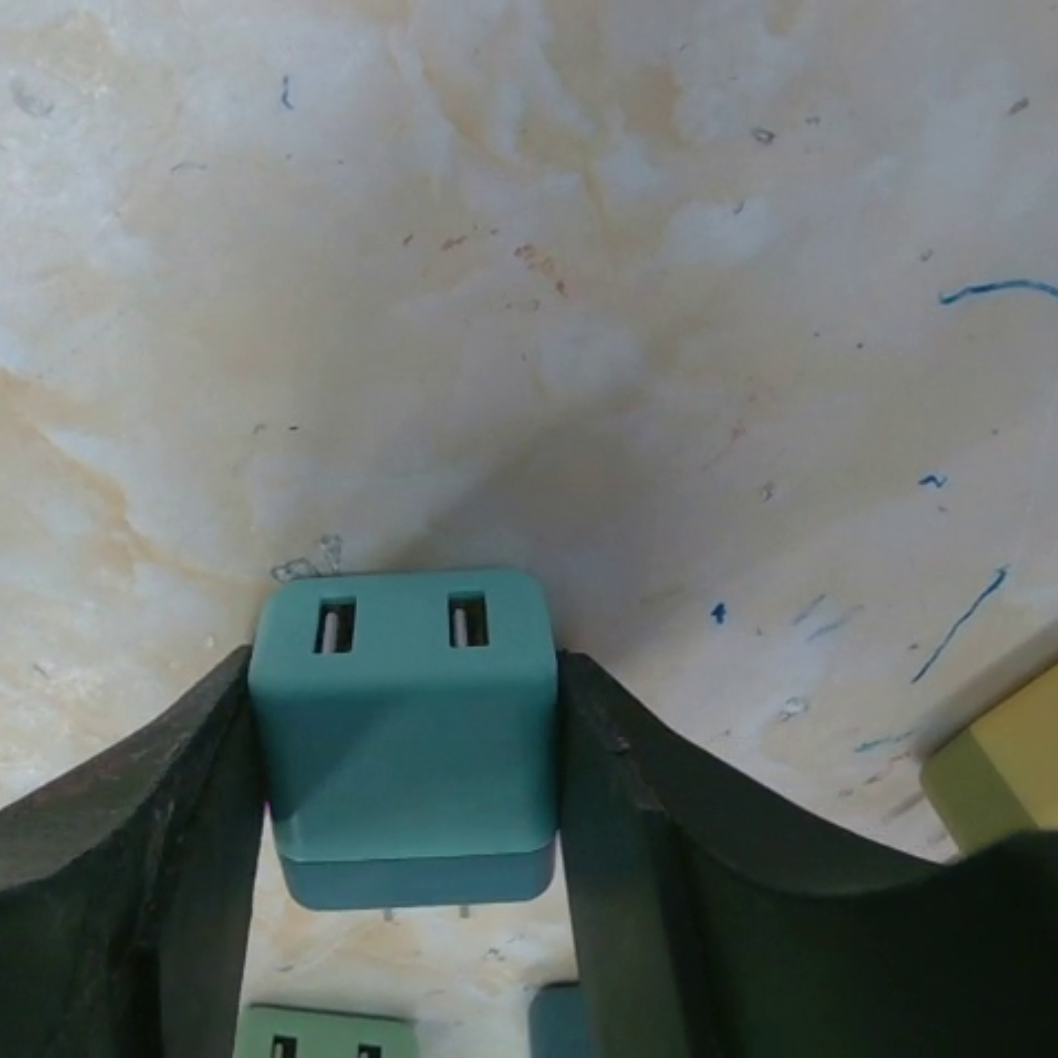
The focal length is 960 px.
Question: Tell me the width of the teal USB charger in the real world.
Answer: 3.8 cm

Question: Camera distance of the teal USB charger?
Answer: 12.4 cm

